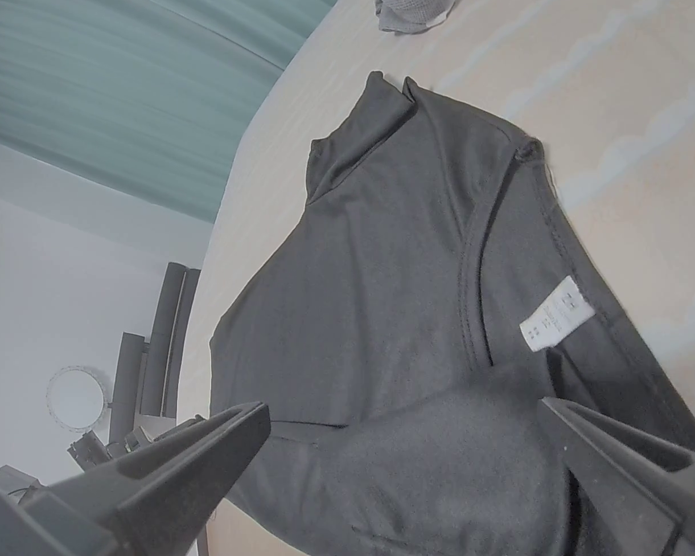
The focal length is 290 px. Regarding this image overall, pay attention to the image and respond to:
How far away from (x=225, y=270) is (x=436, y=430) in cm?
63.7

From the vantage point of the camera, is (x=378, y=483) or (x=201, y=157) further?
(x=201, y=157)

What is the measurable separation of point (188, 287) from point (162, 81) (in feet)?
4.979

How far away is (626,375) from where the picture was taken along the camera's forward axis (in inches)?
3.03

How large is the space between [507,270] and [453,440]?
0.086 meters

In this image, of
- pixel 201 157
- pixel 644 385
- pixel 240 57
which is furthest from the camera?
pixel 201 157

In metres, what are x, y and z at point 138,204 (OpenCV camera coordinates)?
(-1.797, -0.585, 2.233)

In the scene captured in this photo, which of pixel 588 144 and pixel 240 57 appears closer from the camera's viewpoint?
pixel 588 144

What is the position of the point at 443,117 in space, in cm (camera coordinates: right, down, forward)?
(6.4, -11.1, 17.9)

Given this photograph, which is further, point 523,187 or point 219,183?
point 219,183

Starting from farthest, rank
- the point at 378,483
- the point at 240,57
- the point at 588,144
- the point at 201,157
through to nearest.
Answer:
1. the point at 201,157
2. the point at 240,57
3. the point at 378,483
4. the point at 588,144

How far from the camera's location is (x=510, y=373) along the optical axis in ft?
0.367

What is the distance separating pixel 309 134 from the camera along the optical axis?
44.2 centimetres

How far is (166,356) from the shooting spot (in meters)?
2.052

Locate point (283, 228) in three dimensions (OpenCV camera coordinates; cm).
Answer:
(-8.8, -6.6, 40.2)

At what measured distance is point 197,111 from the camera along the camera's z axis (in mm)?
1656

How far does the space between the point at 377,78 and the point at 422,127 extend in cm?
10.6

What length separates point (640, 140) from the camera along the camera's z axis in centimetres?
8.4

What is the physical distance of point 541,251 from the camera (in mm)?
118

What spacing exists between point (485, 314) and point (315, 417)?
168 mm

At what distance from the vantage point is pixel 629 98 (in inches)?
3.45

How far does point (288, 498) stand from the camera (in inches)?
9.61

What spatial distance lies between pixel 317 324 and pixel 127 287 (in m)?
2.526
